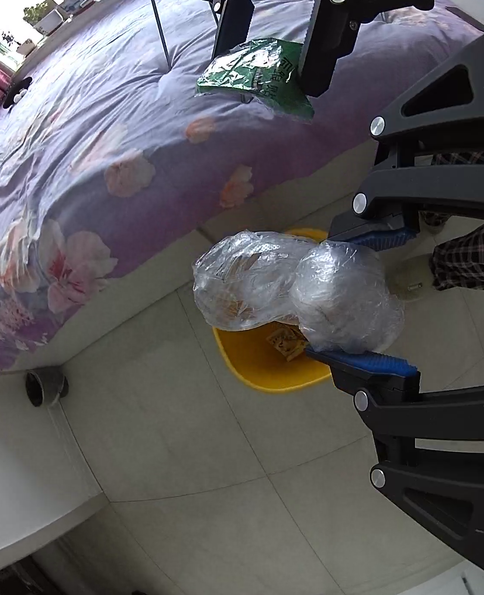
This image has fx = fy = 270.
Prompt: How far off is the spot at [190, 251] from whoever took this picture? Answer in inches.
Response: 24.8

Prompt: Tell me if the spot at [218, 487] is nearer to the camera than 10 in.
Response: no

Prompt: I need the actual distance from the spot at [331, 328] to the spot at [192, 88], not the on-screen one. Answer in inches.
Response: 16.7

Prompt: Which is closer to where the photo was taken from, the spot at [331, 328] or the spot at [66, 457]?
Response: spot at [331, 328]

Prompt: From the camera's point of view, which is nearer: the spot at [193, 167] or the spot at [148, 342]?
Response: spot at [193, 167]

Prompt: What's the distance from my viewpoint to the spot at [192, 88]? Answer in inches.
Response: 12.4

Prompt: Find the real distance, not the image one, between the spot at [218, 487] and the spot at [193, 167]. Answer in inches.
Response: 35.1

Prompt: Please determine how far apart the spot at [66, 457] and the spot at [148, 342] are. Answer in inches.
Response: 27.1

